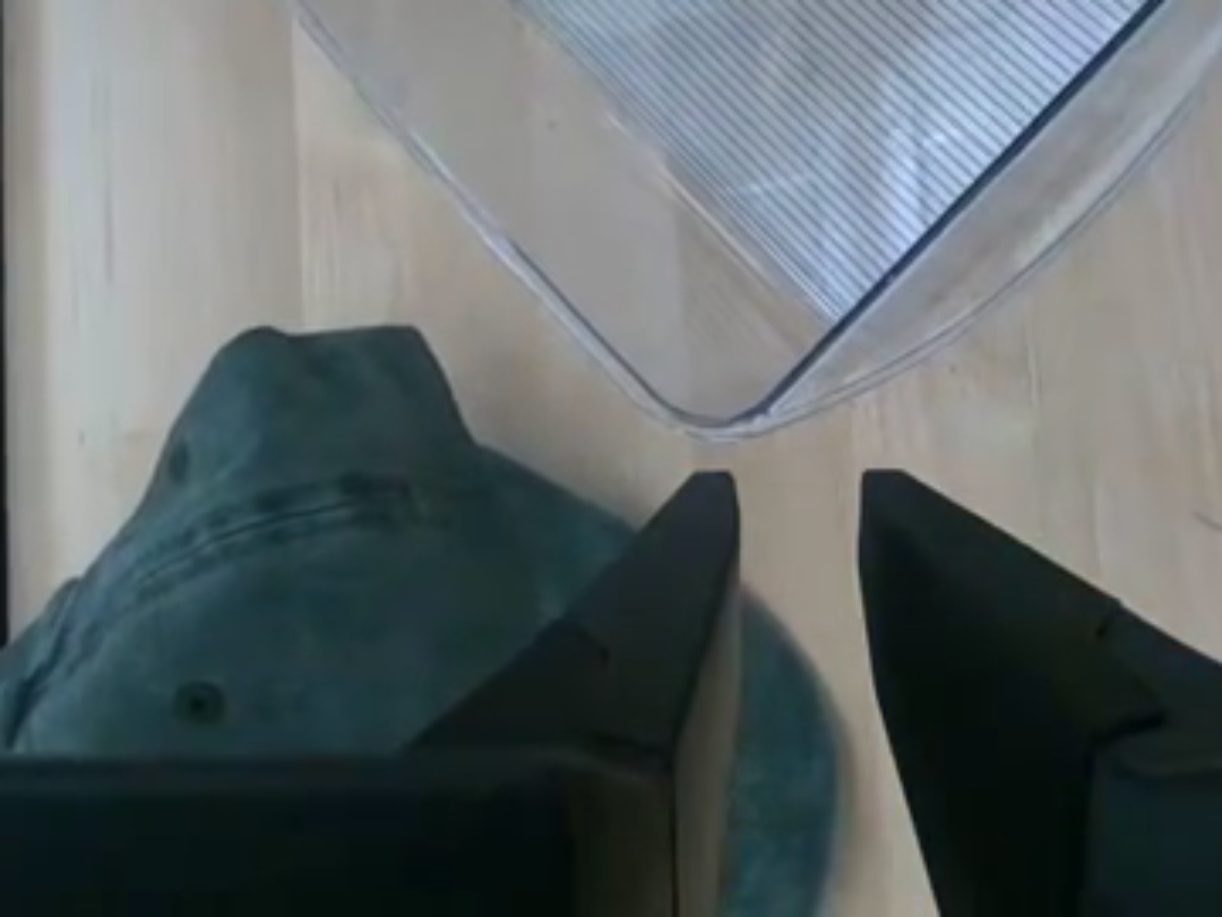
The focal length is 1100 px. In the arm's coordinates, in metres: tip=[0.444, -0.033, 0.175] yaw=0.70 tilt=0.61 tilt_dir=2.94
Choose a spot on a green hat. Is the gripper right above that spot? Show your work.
Green hat: at (320, 582)
Spot straight below the gripper: (1013, 475)
Offset right in the image: about -0.132 m
Offset up in the image: about -0.022 m
Image right, in the arm's axes = (cos(yaw), sin(yaw)) = (cos(0.70), sin(0.70)) = (0.765, 0.644)
Image up, in the arm's axes = (-sin(yaw), cos(yaw)) = (-0.644, 0.765)
Move = offset right * image right + offset up * image up = -0.132 * (0.765, 0.644) + (-0.022) * (-0.644, 0.765) = (-0.087, -0.102) m
Target = tip + move = (0.444, -0.033) + (-0.087, -0.102) = (0.357, -0.135) m
Length of the move = sqrt((-0.087)^2 + (-0.102)^2) = 0.134 m
Lined up (within 0.02 m)? 0.134 >= 0.02, so no
